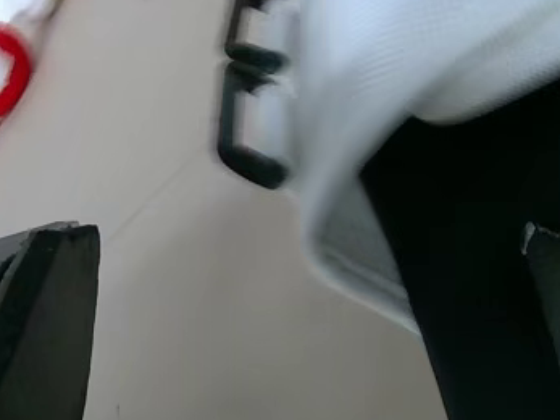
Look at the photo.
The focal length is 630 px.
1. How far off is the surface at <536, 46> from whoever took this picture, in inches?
3 in
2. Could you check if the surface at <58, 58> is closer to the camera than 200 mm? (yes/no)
no
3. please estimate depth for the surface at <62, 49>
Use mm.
442 mm
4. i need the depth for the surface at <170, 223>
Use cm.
23 cm
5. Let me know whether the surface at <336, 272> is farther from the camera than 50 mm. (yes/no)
yes
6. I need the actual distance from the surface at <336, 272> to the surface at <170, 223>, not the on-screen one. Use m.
0.13 m
